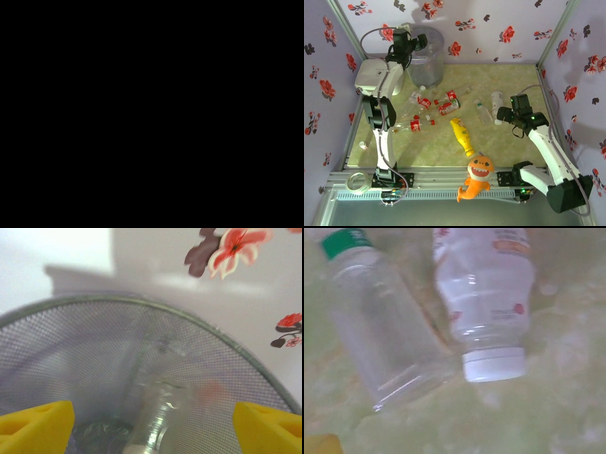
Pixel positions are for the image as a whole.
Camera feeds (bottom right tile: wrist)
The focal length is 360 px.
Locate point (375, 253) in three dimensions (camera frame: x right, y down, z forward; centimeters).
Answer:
(-5.8, -6.5, 27.0)

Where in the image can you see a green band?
(345, 243)

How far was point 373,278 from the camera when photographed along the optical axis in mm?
261

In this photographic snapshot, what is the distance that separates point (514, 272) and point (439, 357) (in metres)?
0.08

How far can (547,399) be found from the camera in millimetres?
261

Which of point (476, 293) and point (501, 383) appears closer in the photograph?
point (476, 293)

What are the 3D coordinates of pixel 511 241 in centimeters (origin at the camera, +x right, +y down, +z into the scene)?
(3.5, -6.3, 22.3)

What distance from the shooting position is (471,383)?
0.28 metres

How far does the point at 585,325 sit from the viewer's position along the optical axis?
0.26 meters

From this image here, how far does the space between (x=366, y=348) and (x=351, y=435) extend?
85 millimetres

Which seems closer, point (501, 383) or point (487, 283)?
point (487, 283)

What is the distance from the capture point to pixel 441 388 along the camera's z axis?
28.4cm

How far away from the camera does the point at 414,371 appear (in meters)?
0.25

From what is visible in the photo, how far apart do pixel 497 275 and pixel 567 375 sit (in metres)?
0.10

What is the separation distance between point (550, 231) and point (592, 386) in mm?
124

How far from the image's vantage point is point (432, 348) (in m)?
0.25

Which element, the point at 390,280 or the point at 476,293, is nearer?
the point at 476,293

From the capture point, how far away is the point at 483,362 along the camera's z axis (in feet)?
0.74
